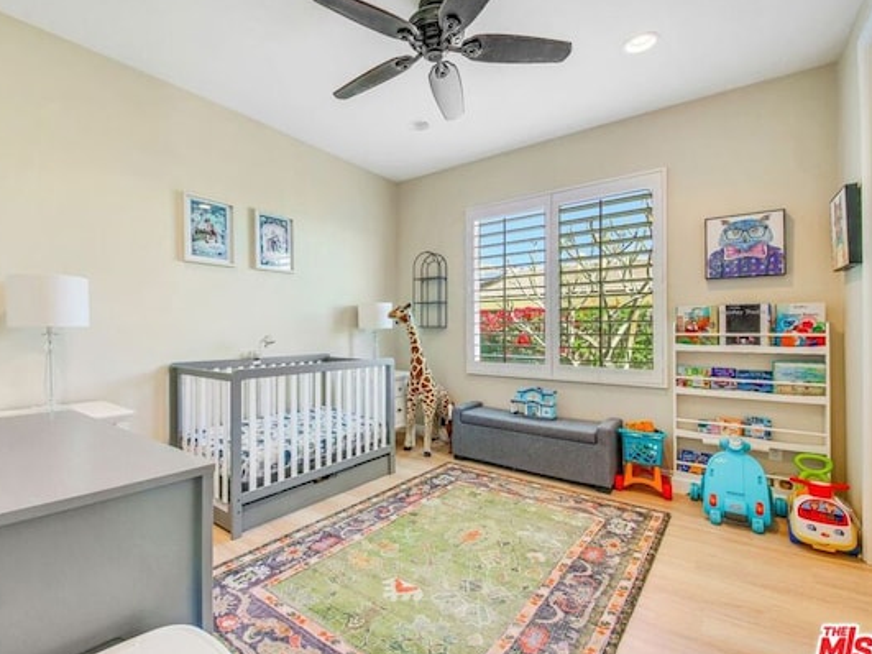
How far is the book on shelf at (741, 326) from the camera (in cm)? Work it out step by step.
Opposite edges: (719, 324), (770, 324)
True size: about 32.5 cm
Size in pixels = 770 - 719 = 51 px
Focal length: about 450 px
Distance from the camera = focal length * true size / size in pixels = 450 * 32.5 / 51 = 286.8 cm
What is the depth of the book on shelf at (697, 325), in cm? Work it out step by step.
Opposite edges: (674, 325), (718, 325)
True size: about 29.3 cm
Size in pixels = 718 - 674 = 44 px
Distance from the camera = focal length * true size / size in pixels = 450 * 29.3 / 44 = 299.7 cm
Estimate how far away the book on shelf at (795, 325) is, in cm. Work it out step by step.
Opposite edges: (773, 325), (827, 325)
True size: about 32.2 cm
Size in pixels = 827 - 773 = 54 px
Distance from the camera = focal length * true size / size in pixels = 450 * 32.2 / 54 = 268.3 cm
